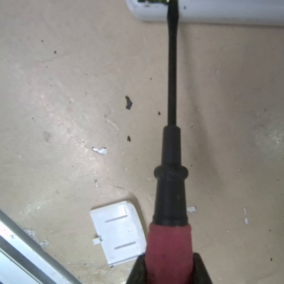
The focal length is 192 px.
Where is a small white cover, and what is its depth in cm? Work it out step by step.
Location: (117, 233)
Opposite edges: (108, 203), (126, 261)
Apparent size = √((126 − 108)² + (261 − 203)²) = 61 px
Physical size ≈ 4.9 cm
Distance from the camera = focal length × physical size ÷ apparent size = 192 × 4.9 ÷ 61 = 15.4 cm
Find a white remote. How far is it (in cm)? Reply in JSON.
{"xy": [251, 9], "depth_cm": 10.8}
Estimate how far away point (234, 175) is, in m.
0.151
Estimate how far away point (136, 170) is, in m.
0.141
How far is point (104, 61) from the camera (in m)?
0.120
